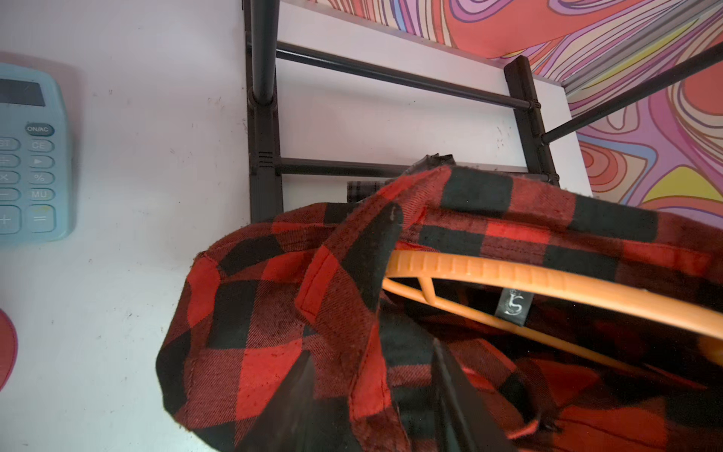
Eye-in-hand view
In the gripper's forward direction, the gap from the tips to the rack at [269, 165] measures 23.1 cm.
Centering the tool tip on the rack at [269, 165] calls for a sideways translation of 10.9 cm left.
